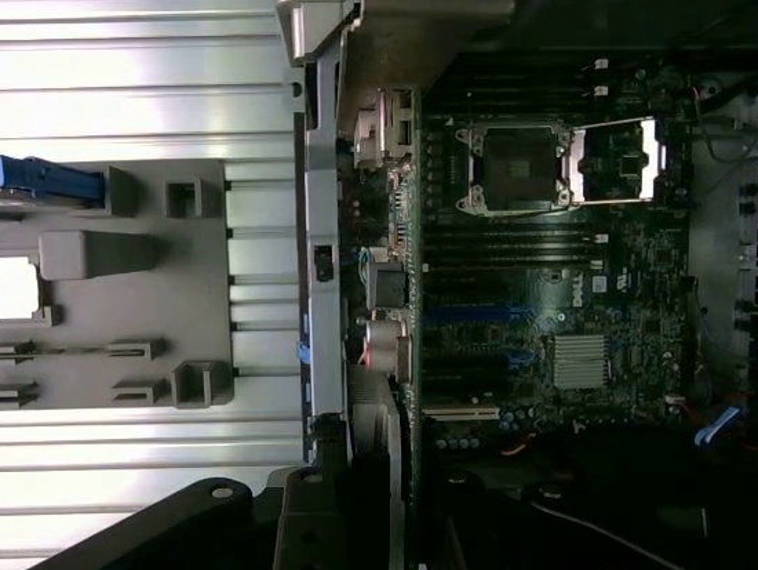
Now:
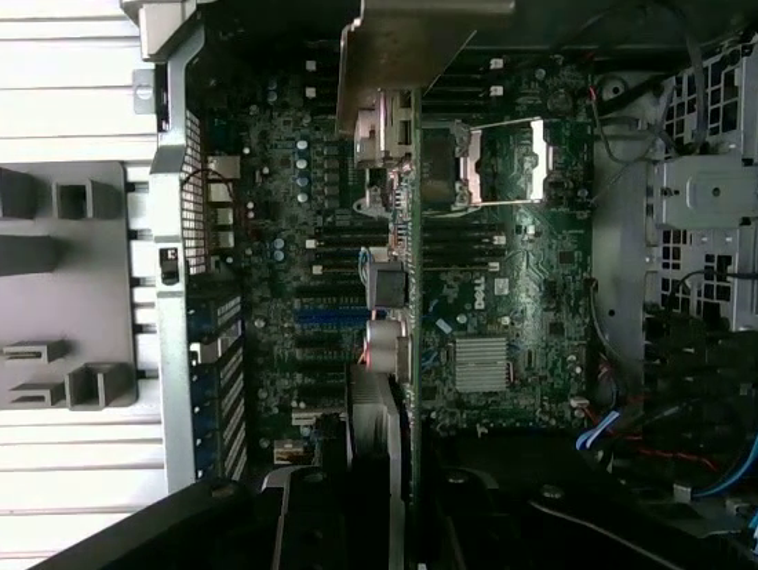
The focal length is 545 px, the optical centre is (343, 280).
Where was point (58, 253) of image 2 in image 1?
[157, 251]
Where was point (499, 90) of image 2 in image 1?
[604, 90]
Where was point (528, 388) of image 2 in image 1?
[624, 385]
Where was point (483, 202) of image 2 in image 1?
[584, 201]
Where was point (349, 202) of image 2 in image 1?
[452, 200]
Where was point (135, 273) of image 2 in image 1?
[231, 271]
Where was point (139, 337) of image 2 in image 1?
[235, 335]
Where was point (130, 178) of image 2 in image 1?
[227, 177]
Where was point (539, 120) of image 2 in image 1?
[651, 120]
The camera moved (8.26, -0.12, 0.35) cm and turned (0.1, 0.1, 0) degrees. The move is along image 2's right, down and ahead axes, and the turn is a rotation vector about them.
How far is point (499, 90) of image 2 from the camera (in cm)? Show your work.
In image 1: (604, 90)
Lens distortion: small
With the camera's turn undone = (604, 90) rotated by (-0.1, -0.1, 0) degrees = (603, 91)
Disparity in x = 603 − 499 = 104 px
Pixels from centre = 603 − 343 = 260 px
Depth = (focal length × move right − pixels from centre × move ahead) ÷ disparity = (545 × 8.26 − 260 × 0.35) ÷ 104 = (4501.7 − 91) ÷ 104 = 4410.7 ÷ 104 = 42.4 cm
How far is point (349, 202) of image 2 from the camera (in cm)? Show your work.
In image 1: (452, 200)
Lens distortion: small
With the camera's turn undone = (452, 200) rotated by (-0.1, -0.1, 0) degrees = (451, 201)
Disparity in x = 451 − 349 = 102 px
Pixels from centre = 451 − 343 = 108 px
Depth = (focal length × move right − pixels from centre × move ahead) ÷ disparity = (545 × 8.26 − 108 × 0.35) ÷ 102 = (4501.7 − 37.8) ÷ 102 = 4463.9 ÷ 102 = 43.8 cm
